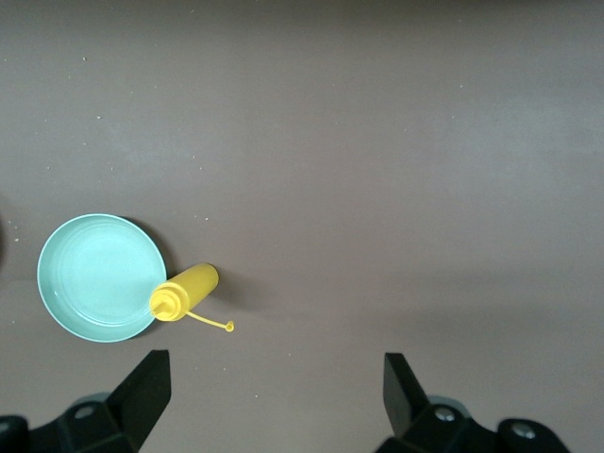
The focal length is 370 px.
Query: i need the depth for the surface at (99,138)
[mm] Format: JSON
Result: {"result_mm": 554}
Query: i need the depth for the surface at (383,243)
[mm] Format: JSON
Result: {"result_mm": 554}
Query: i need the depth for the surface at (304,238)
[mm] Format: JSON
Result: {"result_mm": 556}
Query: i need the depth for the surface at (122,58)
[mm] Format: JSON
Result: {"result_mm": 542}
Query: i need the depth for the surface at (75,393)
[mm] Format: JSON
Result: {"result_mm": 593}
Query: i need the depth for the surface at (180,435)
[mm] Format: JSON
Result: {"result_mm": 594}
